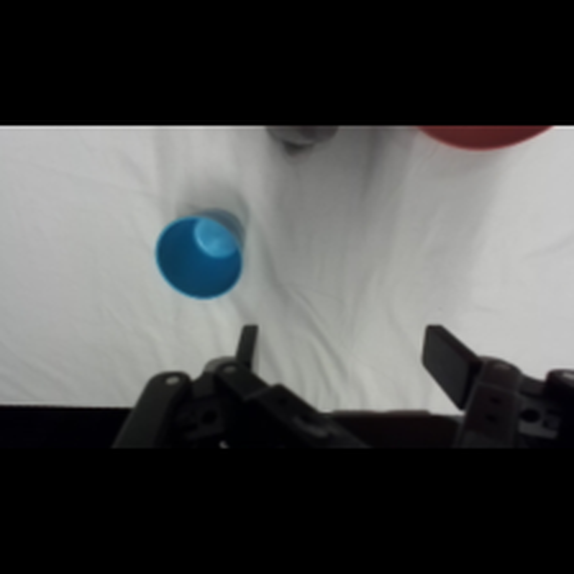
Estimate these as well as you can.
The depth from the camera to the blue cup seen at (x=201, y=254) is 354 mm.
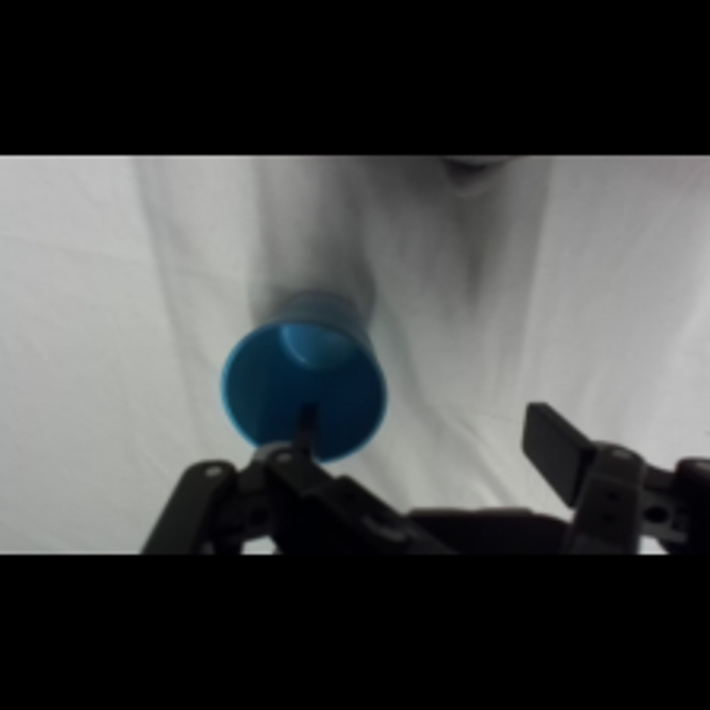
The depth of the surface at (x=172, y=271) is 240 mm.
